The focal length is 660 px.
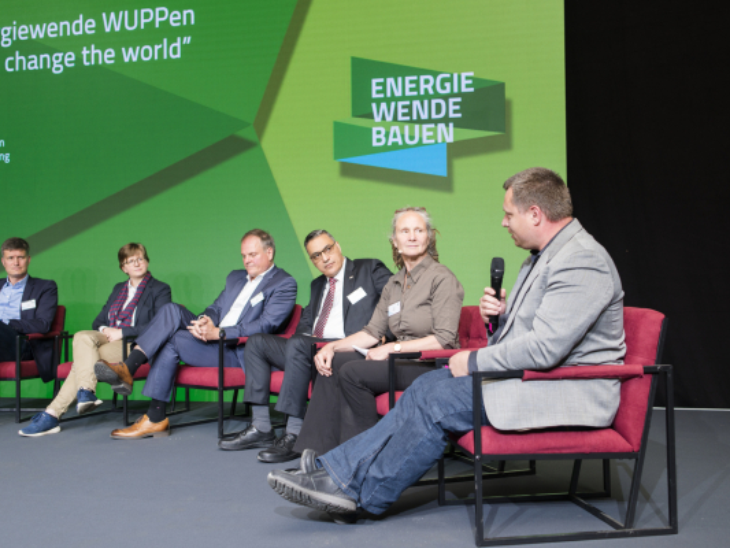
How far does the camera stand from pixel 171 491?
8.37 ft

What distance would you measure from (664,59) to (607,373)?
3236 millimetres

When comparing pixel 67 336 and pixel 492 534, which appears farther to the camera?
pixel 67 336

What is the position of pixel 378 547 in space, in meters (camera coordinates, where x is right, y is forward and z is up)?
(0.04, 1.93, -0.80)

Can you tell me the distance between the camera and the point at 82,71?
16.6 feet

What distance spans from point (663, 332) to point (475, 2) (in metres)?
3.17

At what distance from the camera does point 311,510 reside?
228 cm

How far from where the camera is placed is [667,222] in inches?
171

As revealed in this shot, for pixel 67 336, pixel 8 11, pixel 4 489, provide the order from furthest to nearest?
pixel 8 11
pixel 67 336
pixel 4 489

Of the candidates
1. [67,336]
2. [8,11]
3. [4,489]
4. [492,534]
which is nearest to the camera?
[492,534]

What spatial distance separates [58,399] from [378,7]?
3.31 metres

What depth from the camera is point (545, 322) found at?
1.90 metres

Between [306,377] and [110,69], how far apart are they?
321 cm

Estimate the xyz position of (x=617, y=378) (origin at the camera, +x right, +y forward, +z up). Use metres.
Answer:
(0.75, 1.96, -0.31)

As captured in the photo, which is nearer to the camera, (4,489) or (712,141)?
(4,489)

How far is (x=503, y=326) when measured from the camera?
2210 millimetres

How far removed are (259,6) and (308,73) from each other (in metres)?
0.65

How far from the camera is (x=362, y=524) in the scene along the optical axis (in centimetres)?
214

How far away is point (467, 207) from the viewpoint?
4.45m

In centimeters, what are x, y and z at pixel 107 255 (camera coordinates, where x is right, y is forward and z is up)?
(-197, 500, 14)

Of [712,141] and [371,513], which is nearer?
[371,513]

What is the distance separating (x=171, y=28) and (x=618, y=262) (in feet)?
12.0

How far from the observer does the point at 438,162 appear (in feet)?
14.7
